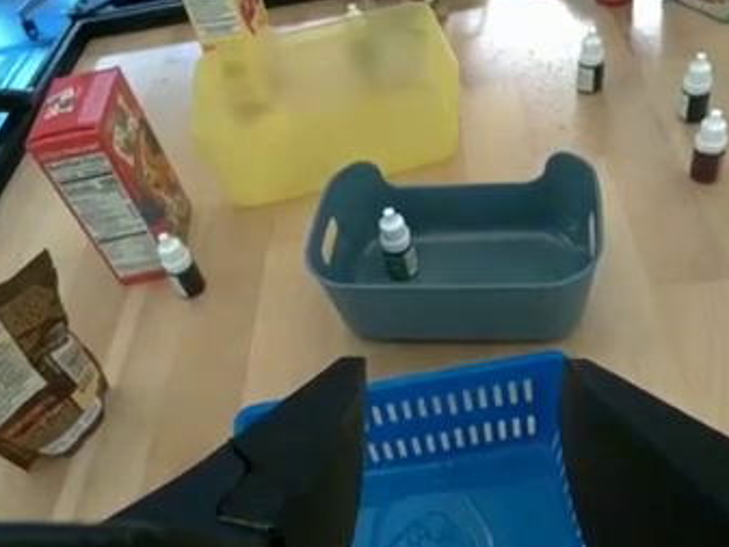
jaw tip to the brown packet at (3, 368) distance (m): 0.309
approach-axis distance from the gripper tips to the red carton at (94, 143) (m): 0.295
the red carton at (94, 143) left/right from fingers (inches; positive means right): -7.1
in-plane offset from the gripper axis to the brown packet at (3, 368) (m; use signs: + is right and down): -0.203, 0.108
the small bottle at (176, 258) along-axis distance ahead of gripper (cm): 31.2
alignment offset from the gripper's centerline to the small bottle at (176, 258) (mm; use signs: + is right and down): -147, 88
